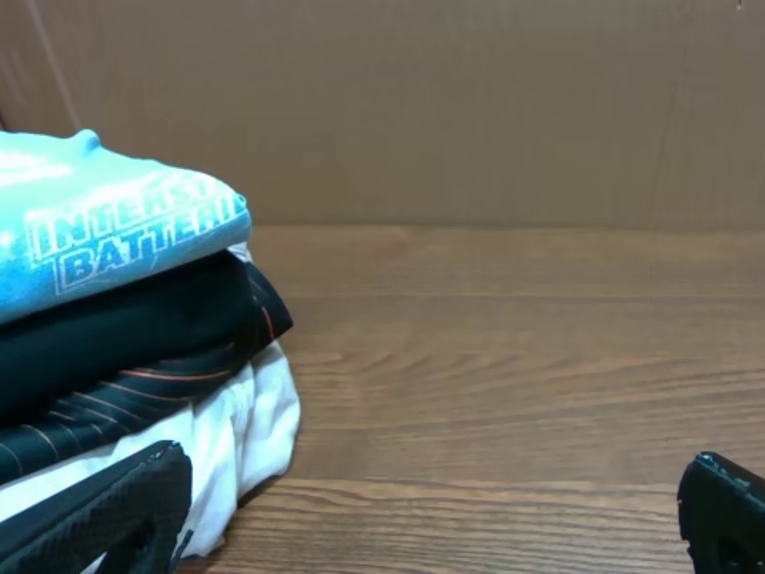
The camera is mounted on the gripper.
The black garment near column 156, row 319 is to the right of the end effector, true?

no

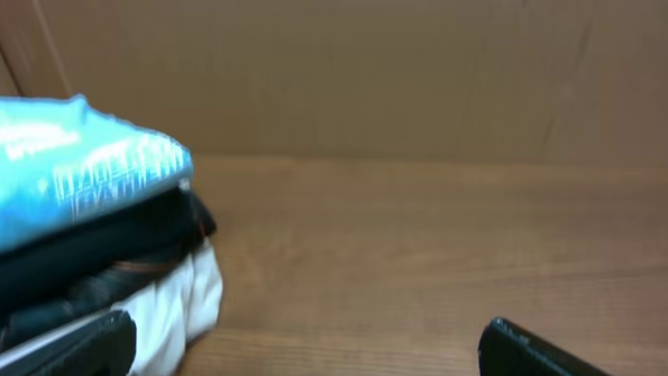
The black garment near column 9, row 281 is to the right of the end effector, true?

no

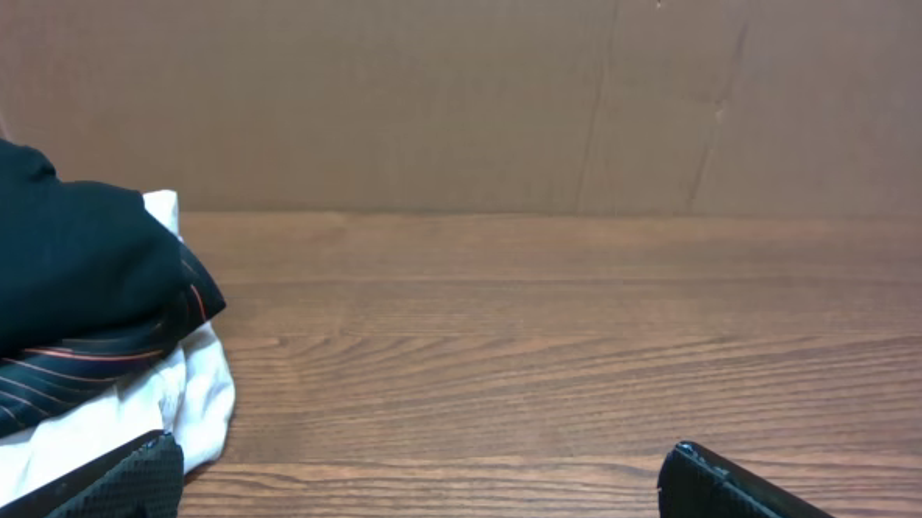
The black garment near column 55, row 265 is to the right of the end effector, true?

no

